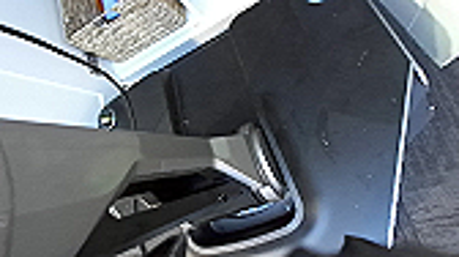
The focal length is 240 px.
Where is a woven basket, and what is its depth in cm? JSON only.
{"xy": [116, 39], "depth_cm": 72.0}
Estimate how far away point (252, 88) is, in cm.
44.3
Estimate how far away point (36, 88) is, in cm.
58.6
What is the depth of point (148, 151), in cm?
17.5
